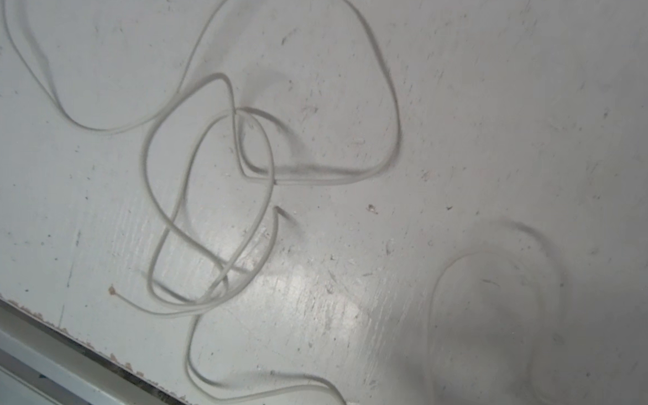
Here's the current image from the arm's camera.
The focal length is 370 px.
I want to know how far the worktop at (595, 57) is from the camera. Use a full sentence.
The camera's distance to the worktop at (595, 57) comes out to 10.5 centimetres.

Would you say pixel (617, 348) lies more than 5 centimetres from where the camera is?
yes

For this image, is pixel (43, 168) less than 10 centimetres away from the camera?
no

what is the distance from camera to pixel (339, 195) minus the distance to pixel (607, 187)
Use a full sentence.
Measured from the camera, pixel (339, 195) sits behind pixel (607, 187) by 3.3 centimetres.

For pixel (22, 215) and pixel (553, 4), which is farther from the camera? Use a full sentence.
Of pixel (22, 215) and pixel (553, 4), the one with the larger depth is pixel (22, 215).

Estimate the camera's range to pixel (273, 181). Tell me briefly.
Pixel (273, 181) is at a depth of 14.4 centimetres.

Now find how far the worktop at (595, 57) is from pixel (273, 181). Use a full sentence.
The Euclidean distance from pixel (273, 181) to the worktop at (595, 57) measures 11.0 centimetres.

